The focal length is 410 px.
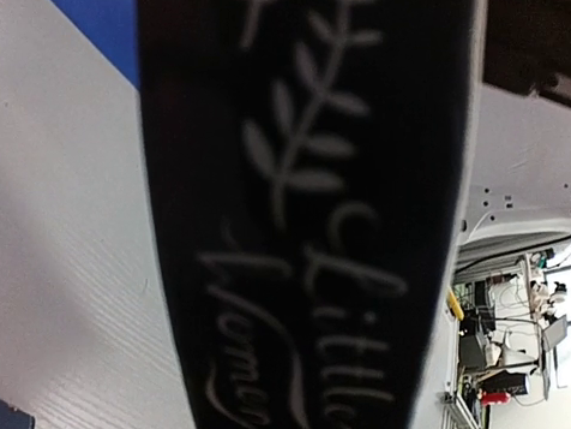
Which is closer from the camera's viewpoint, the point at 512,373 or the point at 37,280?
the point at 37,280

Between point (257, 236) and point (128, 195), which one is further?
point (128, 195)

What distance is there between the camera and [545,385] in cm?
198.8

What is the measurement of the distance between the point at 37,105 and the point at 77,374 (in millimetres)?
182

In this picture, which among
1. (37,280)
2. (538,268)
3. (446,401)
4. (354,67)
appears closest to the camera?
(354,67)

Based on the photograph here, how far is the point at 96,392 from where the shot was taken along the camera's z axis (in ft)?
0.761

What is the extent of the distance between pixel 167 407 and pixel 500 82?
29.8 cm

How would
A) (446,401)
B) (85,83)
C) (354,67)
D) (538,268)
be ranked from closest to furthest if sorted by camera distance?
(354,67), (85,83), (446,401), (538,268)

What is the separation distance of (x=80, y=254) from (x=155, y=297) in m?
0.068

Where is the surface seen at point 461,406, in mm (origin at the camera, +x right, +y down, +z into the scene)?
(368, 409, 745)

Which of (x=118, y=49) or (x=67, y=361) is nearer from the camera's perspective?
(x=67, y=361)

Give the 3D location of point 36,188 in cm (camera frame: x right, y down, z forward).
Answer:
(-16.3, -1.7, 23.4)

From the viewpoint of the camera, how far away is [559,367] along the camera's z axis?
3.880 meters

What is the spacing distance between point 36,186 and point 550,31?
298 millimetres

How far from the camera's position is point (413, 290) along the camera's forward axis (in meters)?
0.048

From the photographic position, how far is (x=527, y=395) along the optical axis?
3584 millimetres

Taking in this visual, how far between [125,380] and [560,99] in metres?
0.307

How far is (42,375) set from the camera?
20.6 centimetres

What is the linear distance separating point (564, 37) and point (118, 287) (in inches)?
11.76

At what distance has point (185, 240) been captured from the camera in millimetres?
51

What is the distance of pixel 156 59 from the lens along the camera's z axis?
0.144 feet

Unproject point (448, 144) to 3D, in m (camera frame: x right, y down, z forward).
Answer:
(0.018, -0.008, 0.042)

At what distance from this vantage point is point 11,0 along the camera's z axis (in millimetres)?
230
